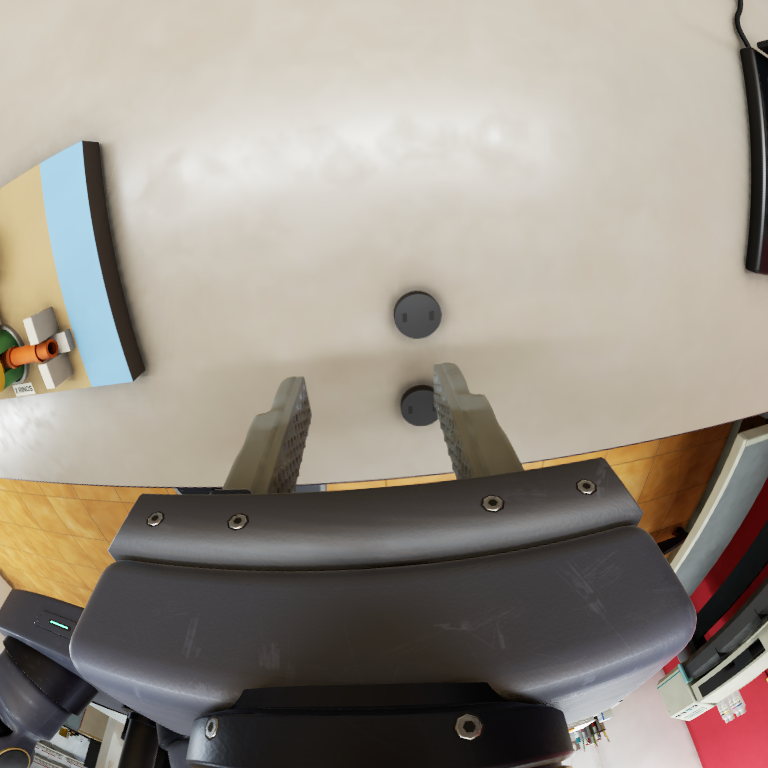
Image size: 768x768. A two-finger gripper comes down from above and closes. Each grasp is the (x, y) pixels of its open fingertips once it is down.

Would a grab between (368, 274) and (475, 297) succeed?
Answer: No

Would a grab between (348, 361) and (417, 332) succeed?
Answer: No

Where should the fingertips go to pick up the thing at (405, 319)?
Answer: [[379, 326], [451, 297]]

